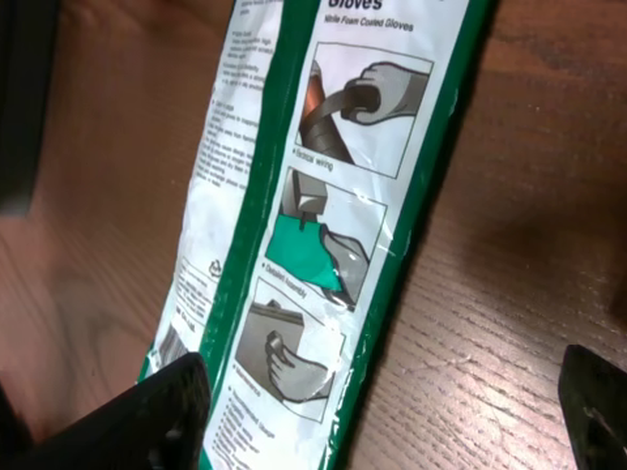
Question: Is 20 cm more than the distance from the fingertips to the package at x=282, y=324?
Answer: yep

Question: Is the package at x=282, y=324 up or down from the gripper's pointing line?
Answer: down

